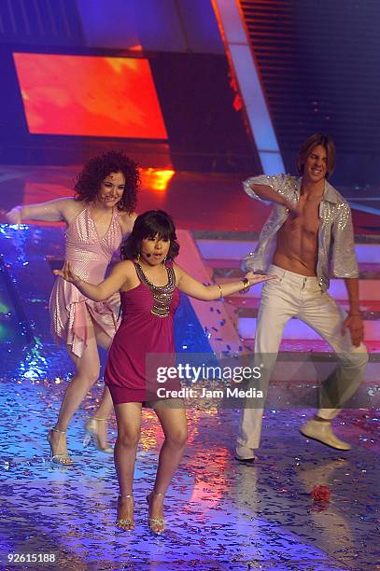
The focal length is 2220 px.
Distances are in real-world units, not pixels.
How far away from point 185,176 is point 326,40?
3.80m

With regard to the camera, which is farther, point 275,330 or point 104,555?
point 275,330

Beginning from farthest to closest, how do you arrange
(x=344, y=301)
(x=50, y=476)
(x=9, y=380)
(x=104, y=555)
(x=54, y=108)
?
(x=54, y=108)
(x=344, y=301)
(x=9, y=380)
(x=50, y=476)
(x=104, y=555)

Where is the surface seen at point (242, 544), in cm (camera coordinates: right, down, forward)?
(23, 113, 964)

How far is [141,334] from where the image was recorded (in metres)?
9.91

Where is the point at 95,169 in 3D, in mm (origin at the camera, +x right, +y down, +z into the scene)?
(-506, -624, 11891)

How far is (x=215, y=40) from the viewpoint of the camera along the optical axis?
29.9m

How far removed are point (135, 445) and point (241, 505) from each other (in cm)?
117

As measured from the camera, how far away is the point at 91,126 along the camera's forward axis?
28234mm

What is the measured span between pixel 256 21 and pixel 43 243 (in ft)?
42.1

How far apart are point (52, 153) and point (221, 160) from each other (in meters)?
2.35

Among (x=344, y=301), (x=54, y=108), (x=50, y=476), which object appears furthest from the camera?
(x=54, y=108)

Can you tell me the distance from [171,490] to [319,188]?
2.50m

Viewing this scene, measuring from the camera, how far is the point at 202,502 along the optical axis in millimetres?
10758

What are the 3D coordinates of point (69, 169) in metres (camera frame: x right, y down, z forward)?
(-1.47, -1.42, 27.11)

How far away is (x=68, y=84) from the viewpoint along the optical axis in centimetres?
2842

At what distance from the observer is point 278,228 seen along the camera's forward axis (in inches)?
508

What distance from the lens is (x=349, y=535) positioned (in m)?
10.1

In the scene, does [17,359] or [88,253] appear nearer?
[88,253]

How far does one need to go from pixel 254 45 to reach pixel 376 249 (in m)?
10.9

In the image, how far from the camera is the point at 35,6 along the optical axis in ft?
96.7

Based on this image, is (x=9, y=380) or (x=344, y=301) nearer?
(x=9, y=380)

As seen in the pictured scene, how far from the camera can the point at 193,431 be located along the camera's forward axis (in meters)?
13.4
